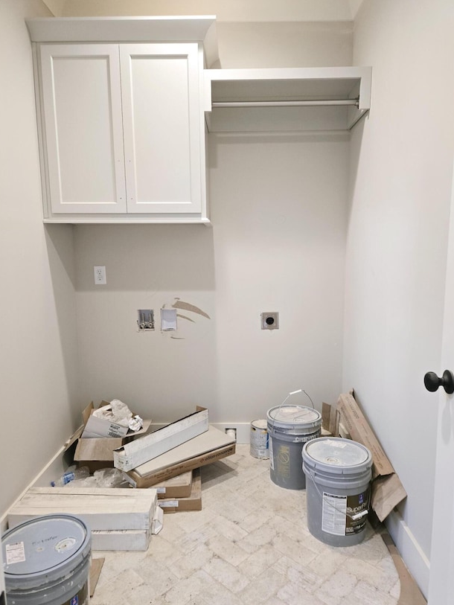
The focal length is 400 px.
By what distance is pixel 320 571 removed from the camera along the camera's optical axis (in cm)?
174

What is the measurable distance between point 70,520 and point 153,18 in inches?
92.4

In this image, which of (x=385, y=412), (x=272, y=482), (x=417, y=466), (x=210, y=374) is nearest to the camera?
(x=417, y=466)

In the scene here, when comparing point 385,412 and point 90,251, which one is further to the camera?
point 90,251

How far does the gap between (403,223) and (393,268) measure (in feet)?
0.74

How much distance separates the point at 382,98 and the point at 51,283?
6.80 feet

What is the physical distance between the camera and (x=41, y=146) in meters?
2.24

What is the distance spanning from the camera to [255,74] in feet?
7.59

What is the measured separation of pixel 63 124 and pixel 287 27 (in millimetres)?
1526

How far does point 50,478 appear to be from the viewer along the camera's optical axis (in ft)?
7.50

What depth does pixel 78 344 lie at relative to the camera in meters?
2.82

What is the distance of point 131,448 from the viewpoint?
2207mm

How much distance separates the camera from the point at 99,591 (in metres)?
1.65

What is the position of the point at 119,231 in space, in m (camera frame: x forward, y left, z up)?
(2.75, 0.73, 0.48)

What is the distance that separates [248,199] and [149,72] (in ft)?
3.15

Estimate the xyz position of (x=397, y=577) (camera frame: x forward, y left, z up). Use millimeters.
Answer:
(1692, -718, -1158)

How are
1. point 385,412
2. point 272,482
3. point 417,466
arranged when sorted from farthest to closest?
point 272,482 > point 385,412 > point 417,466

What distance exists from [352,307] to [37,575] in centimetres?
212

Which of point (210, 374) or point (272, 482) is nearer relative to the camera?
point (272, 482)

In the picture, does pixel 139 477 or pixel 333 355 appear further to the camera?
pixel 333 355

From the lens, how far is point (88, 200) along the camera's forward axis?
7.53 ft

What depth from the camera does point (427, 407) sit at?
5.11ft

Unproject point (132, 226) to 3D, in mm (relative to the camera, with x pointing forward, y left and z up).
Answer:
(2735, 644, 514)
